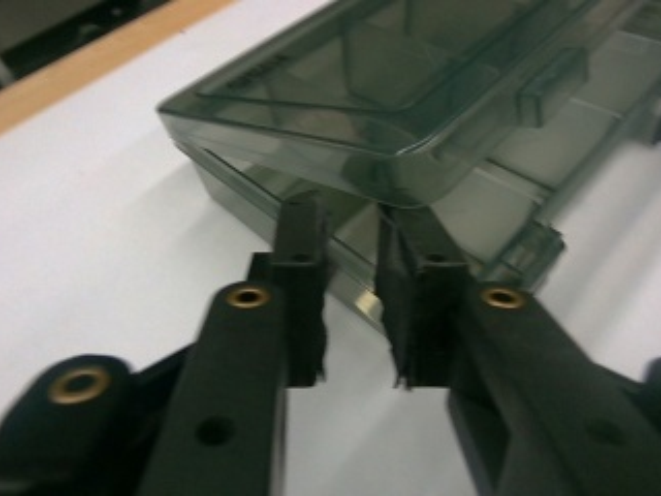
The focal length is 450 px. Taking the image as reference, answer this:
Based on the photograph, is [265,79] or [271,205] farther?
[265,79]

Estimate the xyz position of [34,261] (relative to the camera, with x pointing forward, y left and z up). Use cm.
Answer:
(19.5, 13.2, -0.6)

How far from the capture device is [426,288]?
8.3 cm

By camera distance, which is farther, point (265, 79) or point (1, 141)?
point (1, 141)

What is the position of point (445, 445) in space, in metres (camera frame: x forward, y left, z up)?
(0.132, -0.034, -0.058)

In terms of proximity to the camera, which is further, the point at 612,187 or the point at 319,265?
the point at 612,187

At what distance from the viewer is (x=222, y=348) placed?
0.210ft

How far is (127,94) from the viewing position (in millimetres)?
270

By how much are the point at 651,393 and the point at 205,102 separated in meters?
0.163

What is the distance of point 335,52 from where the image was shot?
20.8 cm

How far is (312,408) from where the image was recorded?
0.468ft

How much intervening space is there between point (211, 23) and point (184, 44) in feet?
0.094

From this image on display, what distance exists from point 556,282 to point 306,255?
4.53 inches

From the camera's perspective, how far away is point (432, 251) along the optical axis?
85mm

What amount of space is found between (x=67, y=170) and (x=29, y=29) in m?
1.483

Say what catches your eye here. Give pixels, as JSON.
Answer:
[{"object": "box", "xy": [379, 94]}]

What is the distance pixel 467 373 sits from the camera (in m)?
0.079

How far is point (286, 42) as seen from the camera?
196 mm
